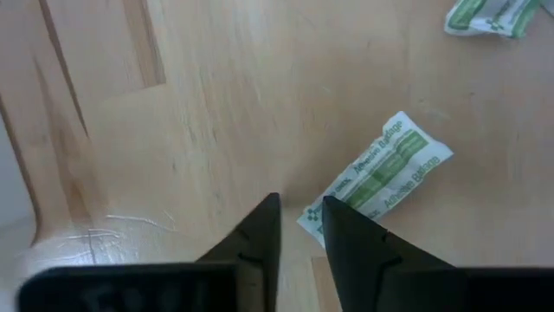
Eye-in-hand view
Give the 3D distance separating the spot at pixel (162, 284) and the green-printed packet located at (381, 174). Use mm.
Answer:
83 millimetres.
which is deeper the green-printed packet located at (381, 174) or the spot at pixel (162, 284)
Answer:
The green-printed packet located at (381, 174).
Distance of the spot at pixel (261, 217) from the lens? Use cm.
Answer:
8.4 centimetres.
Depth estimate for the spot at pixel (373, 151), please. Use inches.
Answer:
3.9 inches.
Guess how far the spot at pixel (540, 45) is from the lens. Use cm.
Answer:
8.5 centimetres.
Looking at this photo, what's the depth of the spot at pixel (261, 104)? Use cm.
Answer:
10.4 centimetres.
